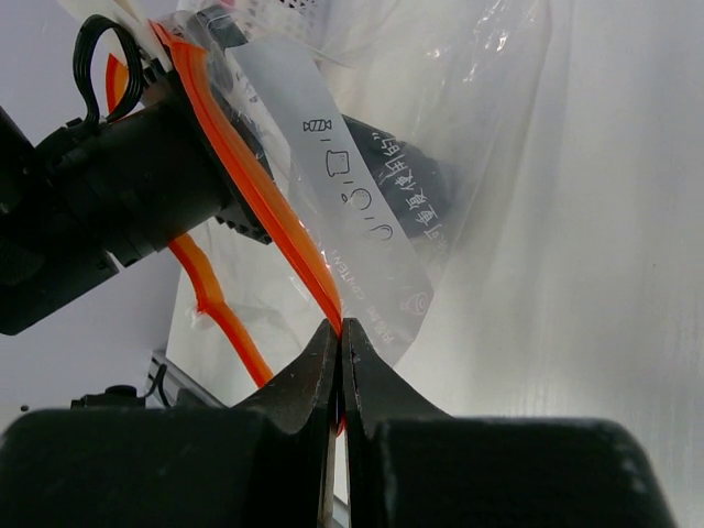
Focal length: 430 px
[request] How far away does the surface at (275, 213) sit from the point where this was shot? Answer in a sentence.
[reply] Measured from the camera, the surface at (275, 213) is 0.137 metres away.
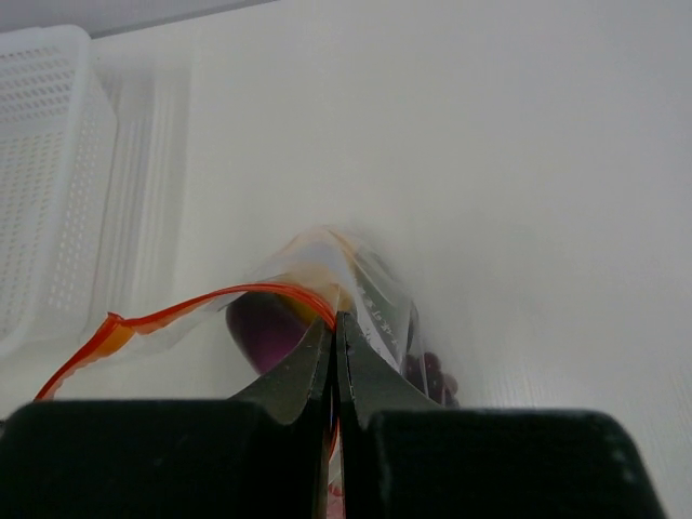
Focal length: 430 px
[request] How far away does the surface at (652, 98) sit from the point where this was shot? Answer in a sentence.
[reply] Measured from the camera, the surface at (652, 98) is 0.425 metres away.
